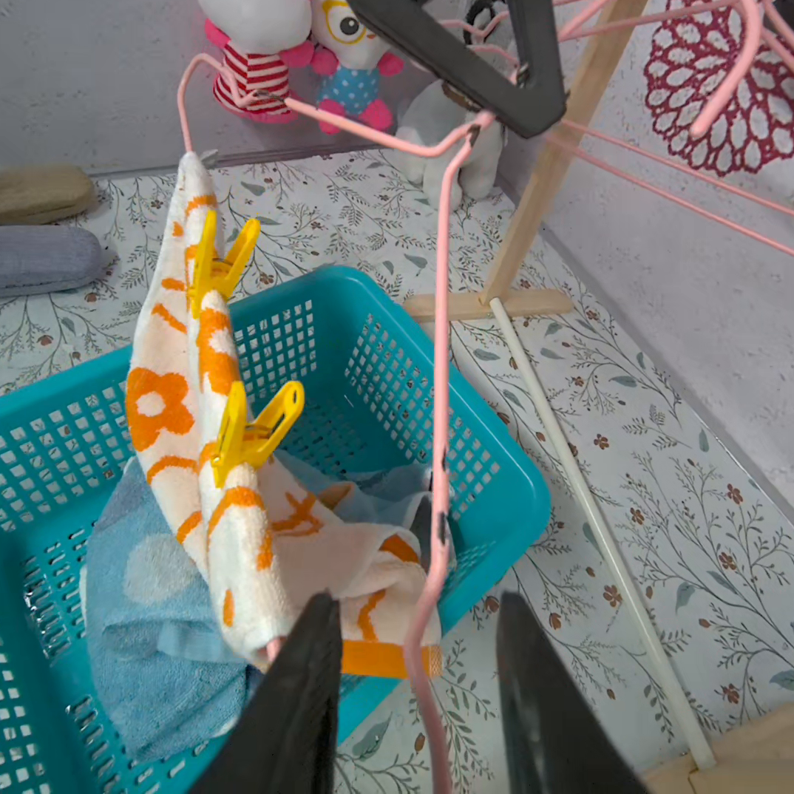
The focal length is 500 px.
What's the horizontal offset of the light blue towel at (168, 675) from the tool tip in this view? Roughly 151mm left.
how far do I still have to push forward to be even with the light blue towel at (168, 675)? That'd be 119mm.
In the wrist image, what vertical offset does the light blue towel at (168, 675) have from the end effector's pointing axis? Around 212mm down, I think.
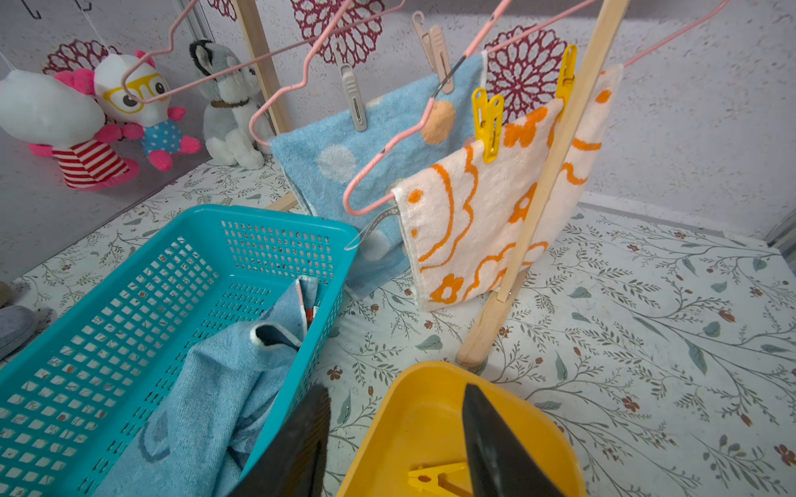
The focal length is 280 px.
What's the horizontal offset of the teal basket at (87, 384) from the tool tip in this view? Roughly 319mm left.
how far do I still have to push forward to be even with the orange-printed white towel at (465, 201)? That'd be 185mm.
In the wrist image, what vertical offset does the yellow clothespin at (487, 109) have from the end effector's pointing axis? Around 78mm up, I think.
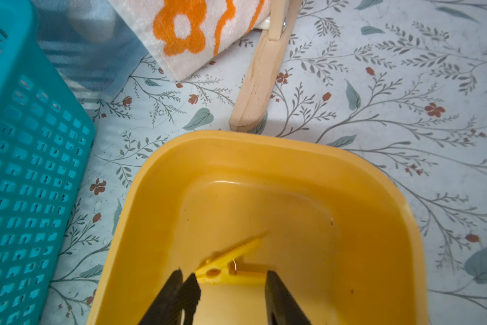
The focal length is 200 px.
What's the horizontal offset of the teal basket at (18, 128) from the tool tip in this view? Roughly 136mm left.
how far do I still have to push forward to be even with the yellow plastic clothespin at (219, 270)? That'd be 46mm.
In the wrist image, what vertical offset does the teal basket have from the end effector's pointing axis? Around 53mm up, I think.
